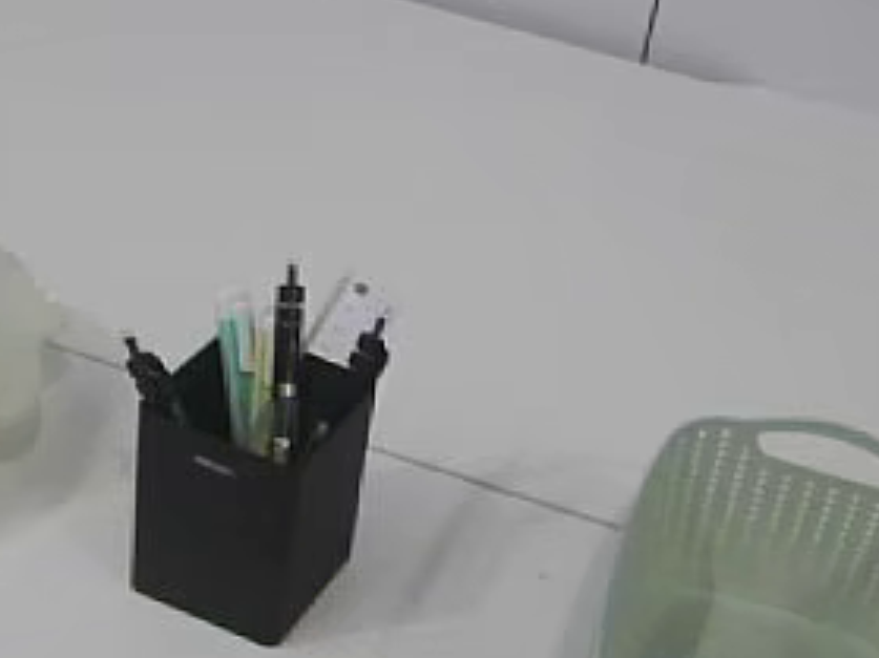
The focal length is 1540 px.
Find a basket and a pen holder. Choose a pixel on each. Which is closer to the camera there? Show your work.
Basket: pixel (845, 609), depth ≈ 71.5 cm
Pen holder: pixel (244, 533), depth ≈ 63.3 cm
Compare the depths: 63.3 < 71.5
Closer to the camera: pen holder
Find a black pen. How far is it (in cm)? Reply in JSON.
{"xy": [285, 294], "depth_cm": 63.6}
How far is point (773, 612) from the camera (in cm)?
72.2
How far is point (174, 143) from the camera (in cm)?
102.0
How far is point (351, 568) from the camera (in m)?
0.711
